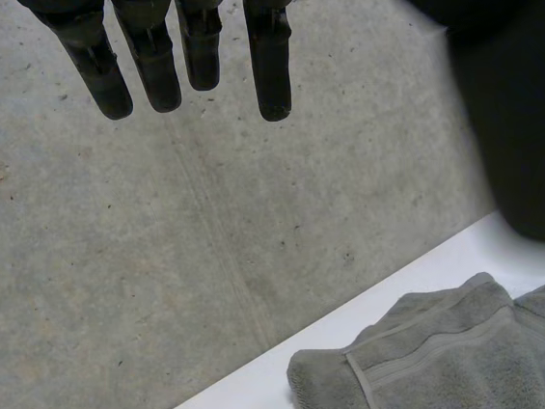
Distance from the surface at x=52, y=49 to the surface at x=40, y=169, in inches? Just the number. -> 7.0
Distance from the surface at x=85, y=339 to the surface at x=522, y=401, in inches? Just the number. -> 20.9
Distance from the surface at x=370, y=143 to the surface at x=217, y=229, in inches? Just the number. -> 14.1
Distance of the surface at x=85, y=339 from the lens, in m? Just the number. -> 0.532
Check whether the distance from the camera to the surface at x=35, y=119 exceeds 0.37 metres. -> Yes
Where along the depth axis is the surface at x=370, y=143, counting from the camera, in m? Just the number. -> 0.760
